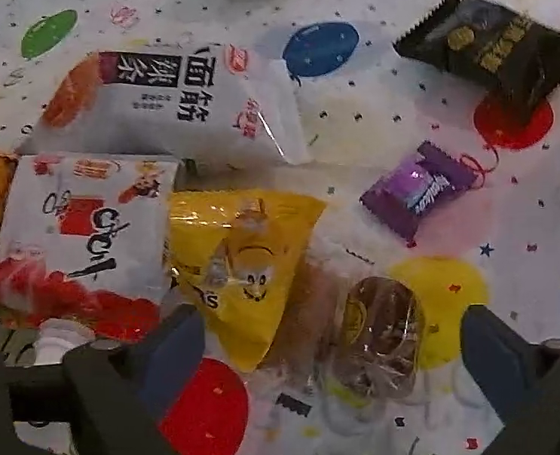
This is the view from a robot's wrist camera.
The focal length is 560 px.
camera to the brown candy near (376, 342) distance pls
about 6.3 in
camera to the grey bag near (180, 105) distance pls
about 9.1 in
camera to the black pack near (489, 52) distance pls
about 9.0 in
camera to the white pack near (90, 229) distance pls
about 8.2 in
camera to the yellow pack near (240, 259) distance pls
about 7.5 in
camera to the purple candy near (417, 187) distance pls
about 8.7 in
